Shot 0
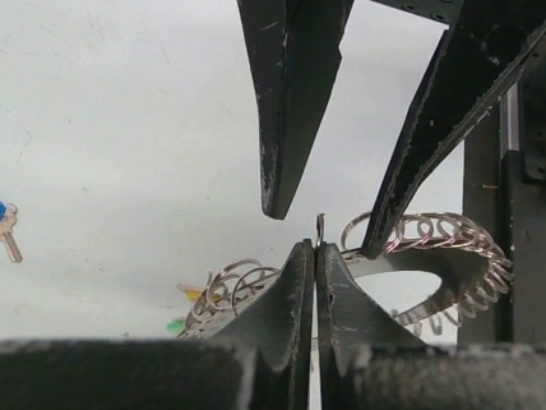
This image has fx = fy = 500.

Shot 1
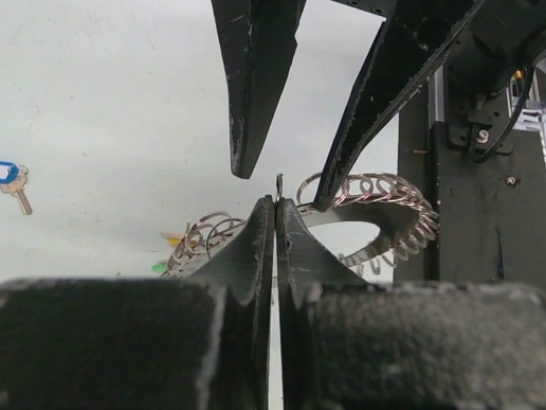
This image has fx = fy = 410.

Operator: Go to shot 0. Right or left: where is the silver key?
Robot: left
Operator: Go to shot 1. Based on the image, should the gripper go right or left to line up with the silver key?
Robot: left
